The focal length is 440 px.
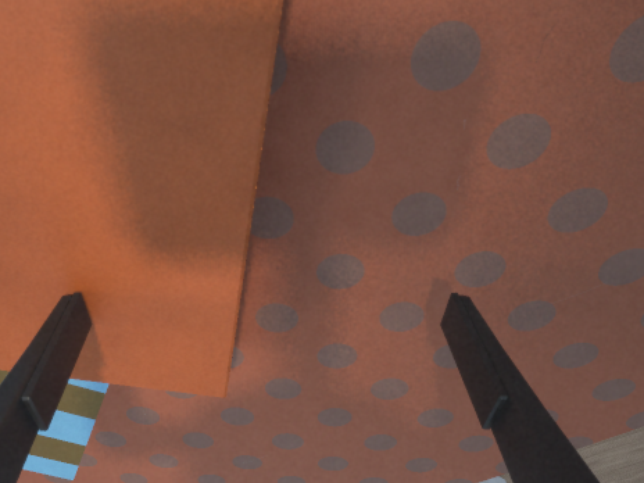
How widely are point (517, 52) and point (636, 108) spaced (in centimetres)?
3.3

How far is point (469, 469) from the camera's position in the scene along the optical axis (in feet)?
0.712

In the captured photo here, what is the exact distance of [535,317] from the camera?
151 millimetres

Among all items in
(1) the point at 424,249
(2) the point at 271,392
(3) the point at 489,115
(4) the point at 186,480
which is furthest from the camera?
(4) the point at 186,480

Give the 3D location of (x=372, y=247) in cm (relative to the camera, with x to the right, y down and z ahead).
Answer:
(1.4, 0.2, 13.0)

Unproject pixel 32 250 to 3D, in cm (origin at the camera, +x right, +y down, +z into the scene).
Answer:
(-6.9, 0.2, 9.9)

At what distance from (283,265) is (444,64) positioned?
6.8 cm

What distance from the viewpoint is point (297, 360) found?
0.533ft

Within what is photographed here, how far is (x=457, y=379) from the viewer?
0.563ft

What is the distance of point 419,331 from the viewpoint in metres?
0.154

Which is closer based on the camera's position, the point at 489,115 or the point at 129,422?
the point at 489,115

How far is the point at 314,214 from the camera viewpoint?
0.401ft

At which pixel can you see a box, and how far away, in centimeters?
[88, 161], 8.5 centimeters

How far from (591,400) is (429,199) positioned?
0.120 m

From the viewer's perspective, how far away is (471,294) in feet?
0.471

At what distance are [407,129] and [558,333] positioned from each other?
9.5cm

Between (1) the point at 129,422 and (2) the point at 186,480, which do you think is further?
(2) the point at 186,480

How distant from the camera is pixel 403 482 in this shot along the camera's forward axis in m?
0.225
